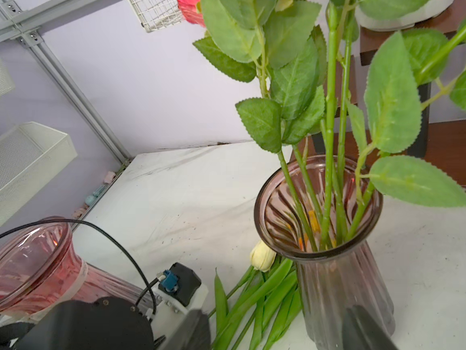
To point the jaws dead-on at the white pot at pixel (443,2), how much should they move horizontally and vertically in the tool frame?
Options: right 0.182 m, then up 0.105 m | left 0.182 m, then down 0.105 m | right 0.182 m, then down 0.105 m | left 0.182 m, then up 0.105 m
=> right 0.182 m, then up 0.105 m
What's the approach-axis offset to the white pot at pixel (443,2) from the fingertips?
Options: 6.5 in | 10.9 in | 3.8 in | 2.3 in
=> 10.9 in
